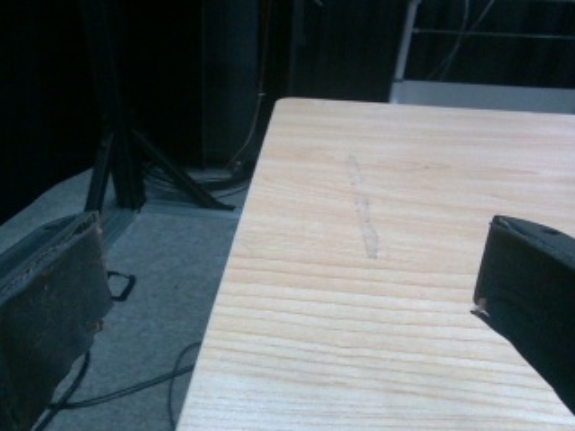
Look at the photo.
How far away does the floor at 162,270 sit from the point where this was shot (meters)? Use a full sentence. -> From the lens, the floor at 162,270 is about 1.043 meters away.
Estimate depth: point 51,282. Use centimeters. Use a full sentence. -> The depth of point 51,282 is 6.6 centimeters.
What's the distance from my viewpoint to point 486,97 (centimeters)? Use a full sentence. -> From the lens, point 486,97 is about 128.6 centimeters away.
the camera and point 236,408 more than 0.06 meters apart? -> yes
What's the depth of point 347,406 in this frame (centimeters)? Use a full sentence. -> The distance from the camera to point 347,406 is 14.5 centimeters.
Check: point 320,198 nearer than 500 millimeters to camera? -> yes
